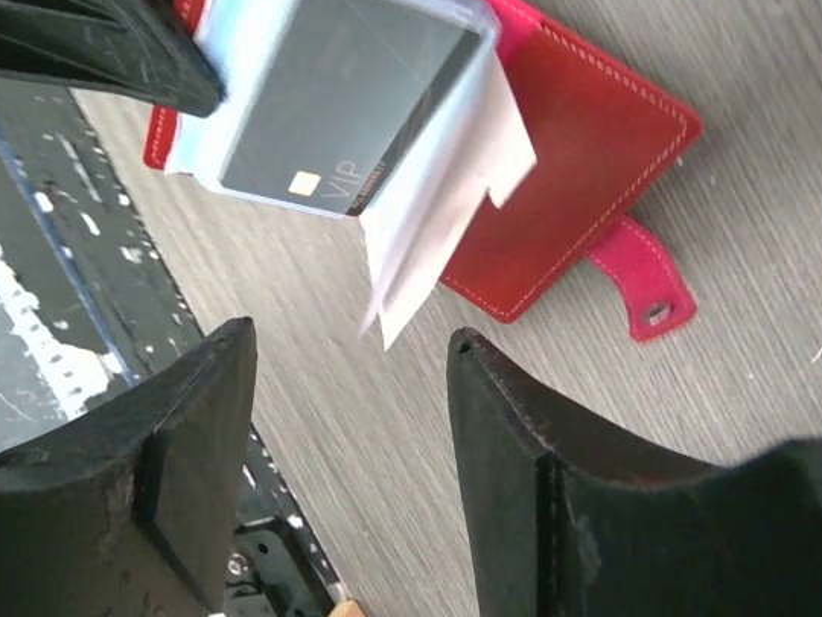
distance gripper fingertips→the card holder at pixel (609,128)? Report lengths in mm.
107 mm
